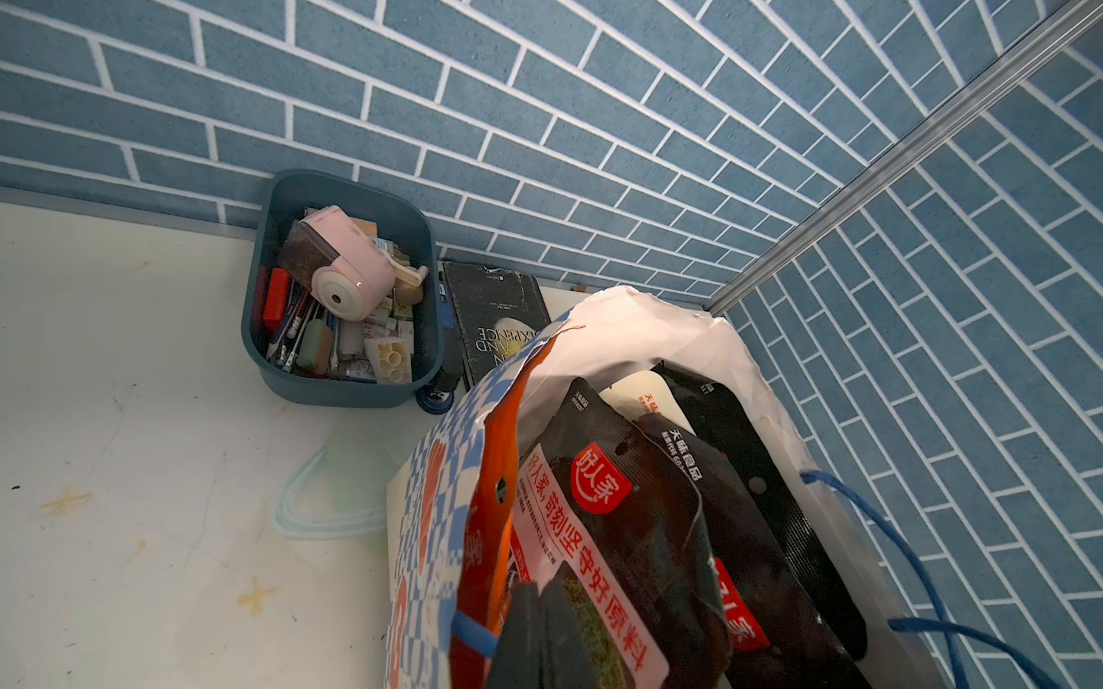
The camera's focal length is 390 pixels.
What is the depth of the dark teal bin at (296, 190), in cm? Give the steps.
Physical size ≈ 23.9 cm
Edge pixels: (331, 405), (367, 186)
Apparent size = sqrt((367 - 331)^2 + (405 - 186)^2) = 222 px
Distance = focal length * physical size / apparent size = 390 * 23.9 / 222 = 42.0 cm
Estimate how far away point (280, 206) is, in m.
0.399
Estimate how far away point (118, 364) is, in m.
0.314
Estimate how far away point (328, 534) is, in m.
0.329
